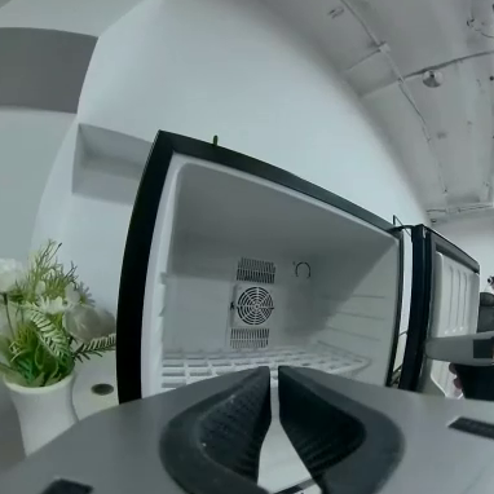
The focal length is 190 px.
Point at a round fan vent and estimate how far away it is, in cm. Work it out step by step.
Location: (256, 304)
Endpoints: (254, 287), (254, 323)
Apparent size = 323 - 287 = 36 px
Real size: about 7.7 cm
Distance from the camera = focal length * real size / apparent size = 190 * 7.7 / 36 = 40.6 cm
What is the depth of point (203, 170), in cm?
16.8
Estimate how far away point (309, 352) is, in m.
0.423
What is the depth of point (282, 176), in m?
0.200
